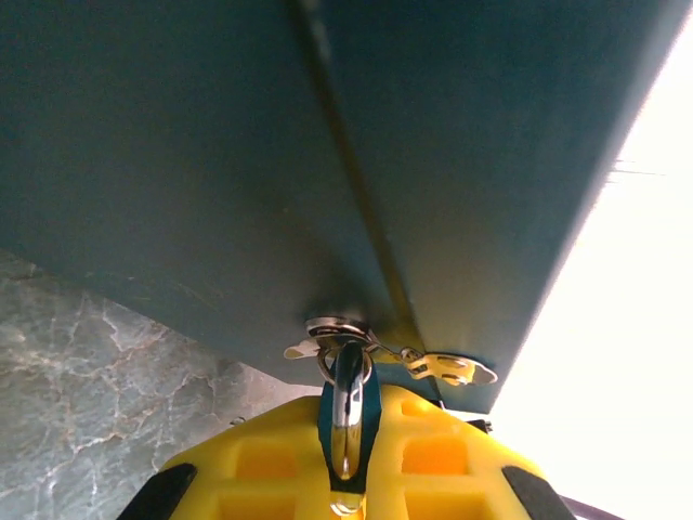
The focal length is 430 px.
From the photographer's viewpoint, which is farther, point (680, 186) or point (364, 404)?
point (680, 186)

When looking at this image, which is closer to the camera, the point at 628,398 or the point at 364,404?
the point at 364,404

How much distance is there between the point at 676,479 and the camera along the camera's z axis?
1.762ft

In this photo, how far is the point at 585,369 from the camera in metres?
0.609

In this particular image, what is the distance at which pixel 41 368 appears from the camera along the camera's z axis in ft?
0.297

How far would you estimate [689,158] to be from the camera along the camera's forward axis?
622 millimetres

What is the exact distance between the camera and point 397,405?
0.277 ft

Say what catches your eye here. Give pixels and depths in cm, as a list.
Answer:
- key (460, 371): 8.5 cm
- round fitting (336, 325): 8.3 cm
- padlock (348, 395): 7.3 cm

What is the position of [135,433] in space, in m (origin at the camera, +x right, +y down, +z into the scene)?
(-0.058, 0.049, 0.119)

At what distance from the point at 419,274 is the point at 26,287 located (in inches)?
3.07

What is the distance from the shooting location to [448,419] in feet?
0.258

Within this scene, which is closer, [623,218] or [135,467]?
[135,467]

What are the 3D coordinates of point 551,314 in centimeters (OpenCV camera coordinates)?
(32.2, 8.2, 64.8)

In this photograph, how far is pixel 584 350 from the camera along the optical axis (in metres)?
0.618

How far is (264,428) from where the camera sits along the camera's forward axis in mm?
76

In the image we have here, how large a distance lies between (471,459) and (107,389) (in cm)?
9.0

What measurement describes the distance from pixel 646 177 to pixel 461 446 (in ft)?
2.579

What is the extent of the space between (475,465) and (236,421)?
128 mm
